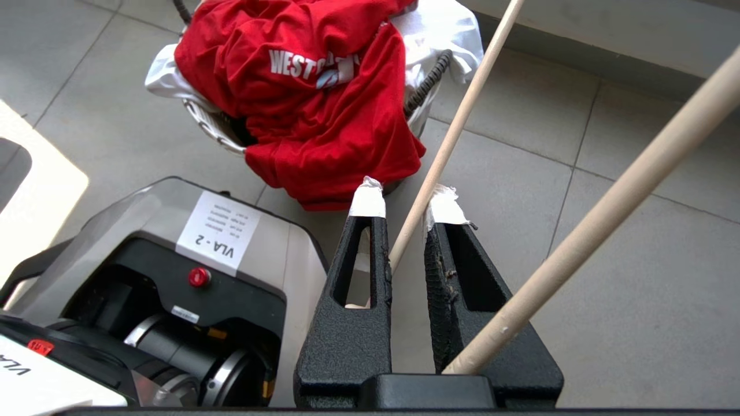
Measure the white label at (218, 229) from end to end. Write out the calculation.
True span ≈ 9.7 cm
Endpoints: (204, 263), (231, 200)
Span in pixels = √((231 - 204)² + (263 - 200)²) = 69 px
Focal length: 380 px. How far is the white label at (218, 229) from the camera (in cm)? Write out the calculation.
Depth = focal length · true span / span in pixels = 380 · 9.7 / 69 = 53.4 cm
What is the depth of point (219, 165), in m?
0.835
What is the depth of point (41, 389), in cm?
27.3
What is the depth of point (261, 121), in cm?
49.0
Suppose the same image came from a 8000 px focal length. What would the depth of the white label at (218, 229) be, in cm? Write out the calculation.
Depth = focal length · true span / span in pixels = 8000 · 9.7 / 69 = 1124.6 cm
